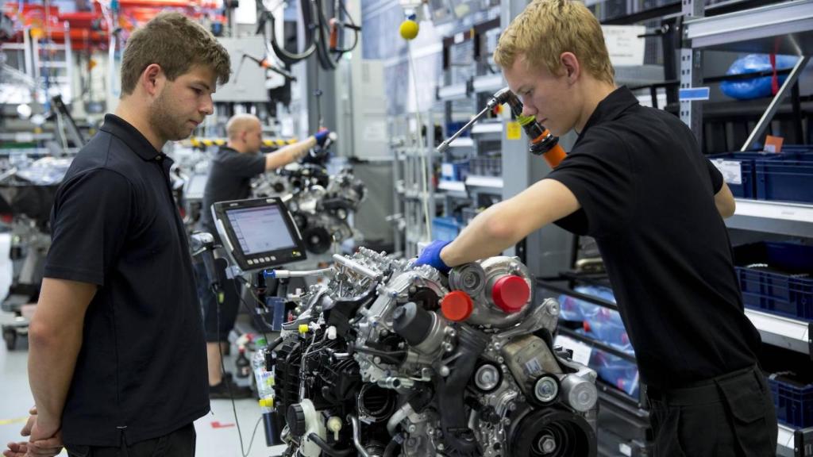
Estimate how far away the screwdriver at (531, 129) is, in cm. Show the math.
Edge pixels: (493, 94), (562, 161)
Real size parallel to the image plane ≈ 30.0 cm
Size in the image = √((562 − 493)² + (161 − 94)²) = 96 px
Focal length ≈ 720 px
Distance = focal length × real size ÷ size in the image = 720 × 30.0 ÷ 96 = 225.0 cm
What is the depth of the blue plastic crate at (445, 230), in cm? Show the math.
Edge pixels: (431, 225), (463, 225)
Real size parallel to the image plane ≈ 26.4 cm
Size in the image = 463 − 431 = 32 px
Distance = focal length × real size ÷ size in the image = 720 × 26.4 ÷ 32 = 594.0 cm
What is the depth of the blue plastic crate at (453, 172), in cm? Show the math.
Edge pixels: (440, 171), (468, 171)
Real size parallel to the image plane ≈ 23.4 cm
Size in the image = 468 − 440 = 28 px
Distance = focal length × real size ÷ size in the image = 720 × 23.4 ÷ 28 = 601.7 cm
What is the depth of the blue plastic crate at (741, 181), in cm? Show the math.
Edge pixels: (710, 156), (775, 155)
Real size parallel to the image plane ≈ 24.2 cm
Size in the image = √((775 − 710)² + (156 − 155)²) = 65 px
Distance = focal length × real size ÷ size in the image = 720 × 24.2 ÷ 65 = 268.1 cm
